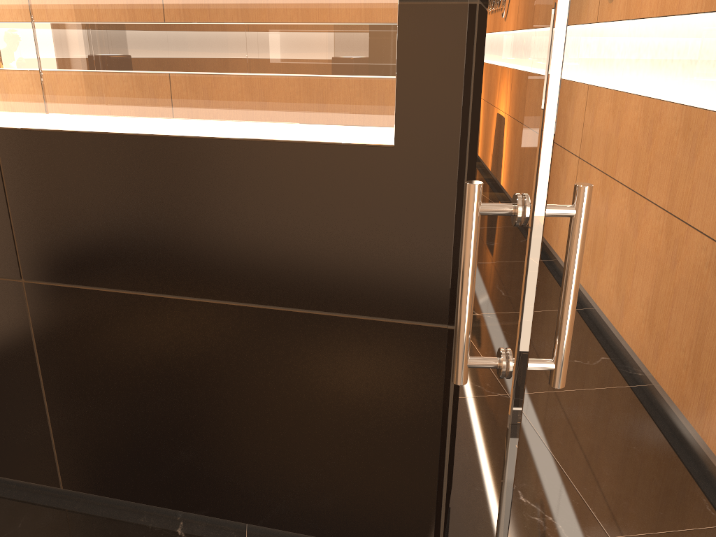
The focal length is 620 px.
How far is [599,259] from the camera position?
405 cm

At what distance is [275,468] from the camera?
7.06 feet

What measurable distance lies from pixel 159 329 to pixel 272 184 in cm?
67

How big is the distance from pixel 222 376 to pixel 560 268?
366 centimetres

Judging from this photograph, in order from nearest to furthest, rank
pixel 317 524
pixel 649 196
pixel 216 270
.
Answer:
pixel 216 270 < pixel 317 524 < pixel 649 196

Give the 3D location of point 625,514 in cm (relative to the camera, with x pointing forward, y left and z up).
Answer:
(241, -104, -96)

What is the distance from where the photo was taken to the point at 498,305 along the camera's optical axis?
1016 mm

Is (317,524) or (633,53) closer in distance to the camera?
(317,524)

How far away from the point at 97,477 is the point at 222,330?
2.92 ft

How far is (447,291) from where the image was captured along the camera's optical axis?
1.78 m

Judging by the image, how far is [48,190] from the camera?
1.99 metres

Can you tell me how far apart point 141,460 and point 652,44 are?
323 centimetres

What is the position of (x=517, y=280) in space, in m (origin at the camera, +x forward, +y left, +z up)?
(0.87, -0.22, -0.02)

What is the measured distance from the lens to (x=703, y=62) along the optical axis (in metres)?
2.79

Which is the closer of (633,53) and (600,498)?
(600,498)

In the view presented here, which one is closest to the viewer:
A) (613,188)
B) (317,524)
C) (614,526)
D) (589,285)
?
(317,524)

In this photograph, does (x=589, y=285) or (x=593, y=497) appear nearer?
(x=593, y=497)

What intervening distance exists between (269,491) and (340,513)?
10.4 inches

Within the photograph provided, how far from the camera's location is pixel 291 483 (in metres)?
2.16

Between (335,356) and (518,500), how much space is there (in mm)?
1099

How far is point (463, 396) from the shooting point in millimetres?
1422

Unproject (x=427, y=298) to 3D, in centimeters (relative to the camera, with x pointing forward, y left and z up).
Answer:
(181, -20, -9)

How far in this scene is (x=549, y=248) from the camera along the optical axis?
5514 millimetres
